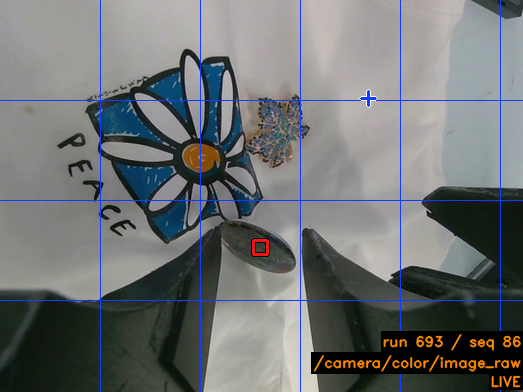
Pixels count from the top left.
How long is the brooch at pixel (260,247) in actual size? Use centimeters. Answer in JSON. {"estimate_cm": 4.1}
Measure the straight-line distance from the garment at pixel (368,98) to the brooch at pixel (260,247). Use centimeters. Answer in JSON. {"estimate_cm": 11.5}
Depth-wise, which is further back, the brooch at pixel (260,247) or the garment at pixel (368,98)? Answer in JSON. {"estimate": "garment"}
